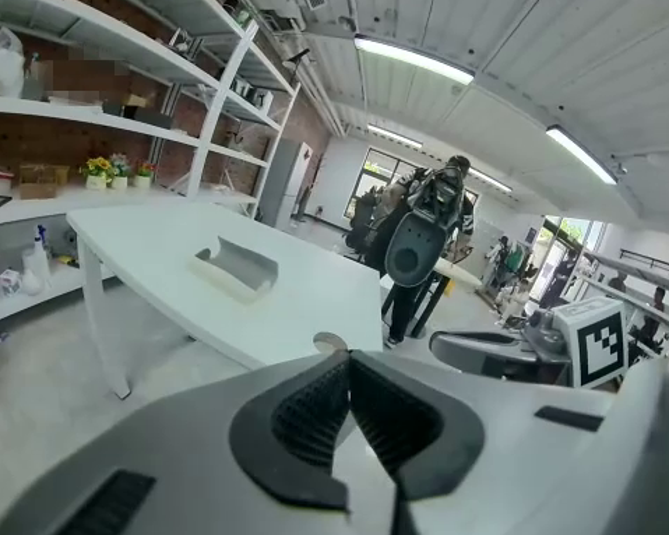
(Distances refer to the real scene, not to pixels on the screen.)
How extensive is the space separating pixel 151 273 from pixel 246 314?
0.194 metres

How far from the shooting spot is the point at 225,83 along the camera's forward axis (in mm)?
1091

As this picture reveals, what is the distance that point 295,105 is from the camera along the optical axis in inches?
122.48

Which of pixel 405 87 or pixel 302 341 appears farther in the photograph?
pixel 405 87

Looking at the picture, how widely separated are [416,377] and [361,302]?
45.2 centimetres

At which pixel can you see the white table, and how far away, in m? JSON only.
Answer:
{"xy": [148, 259], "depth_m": 0.346}

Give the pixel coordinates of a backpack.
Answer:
(421, 245)

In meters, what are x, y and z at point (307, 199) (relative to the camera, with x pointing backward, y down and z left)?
(-5.328, -1.785, 0.705)

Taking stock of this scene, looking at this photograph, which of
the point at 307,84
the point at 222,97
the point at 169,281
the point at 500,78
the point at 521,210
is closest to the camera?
the point at 169,281

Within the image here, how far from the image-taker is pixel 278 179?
301.7 cm

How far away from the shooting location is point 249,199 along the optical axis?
2182 mm

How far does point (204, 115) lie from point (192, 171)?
102.9cm

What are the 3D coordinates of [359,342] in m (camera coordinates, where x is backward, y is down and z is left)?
(-0.375, 0.138, -0.045)

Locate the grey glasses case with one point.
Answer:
(235,268)

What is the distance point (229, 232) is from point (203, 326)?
430 millimetres

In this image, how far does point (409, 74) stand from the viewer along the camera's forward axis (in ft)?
6.915

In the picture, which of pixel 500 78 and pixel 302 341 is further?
pixel 500 78

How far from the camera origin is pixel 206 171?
6.902ft

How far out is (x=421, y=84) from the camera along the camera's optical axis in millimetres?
2214

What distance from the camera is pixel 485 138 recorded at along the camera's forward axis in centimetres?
275.9
